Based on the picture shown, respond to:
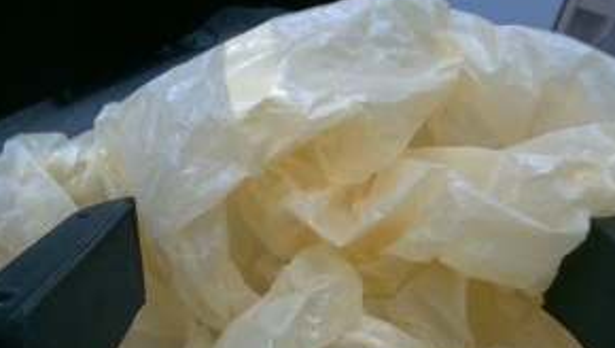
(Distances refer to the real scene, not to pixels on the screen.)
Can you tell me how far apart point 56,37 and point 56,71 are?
0.099 meters

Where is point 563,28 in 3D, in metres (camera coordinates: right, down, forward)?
(0.766, -0.435, 1.395)

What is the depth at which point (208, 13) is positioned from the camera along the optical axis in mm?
1598

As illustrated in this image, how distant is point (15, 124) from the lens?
4.213 feet

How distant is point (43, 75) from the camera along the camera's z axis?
1268 millimetres

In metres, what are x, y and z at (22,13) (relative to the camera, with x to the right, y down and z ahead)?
(-0.711, -0.399, 1.141)

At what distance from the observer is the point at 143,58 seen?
1.494 meters

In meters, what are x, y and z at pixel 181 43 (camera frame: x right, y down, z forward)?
(-0.448, -0.462, 1.637)

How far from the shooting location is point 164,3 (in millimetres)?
1444

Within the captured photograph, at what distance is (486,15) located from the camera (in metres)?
1.537

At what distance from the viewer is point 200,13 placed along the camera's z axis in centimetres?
157.2

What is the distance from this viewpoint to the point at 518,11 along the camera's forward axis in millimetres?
1451

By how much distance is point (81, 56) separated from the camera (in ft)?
4.353
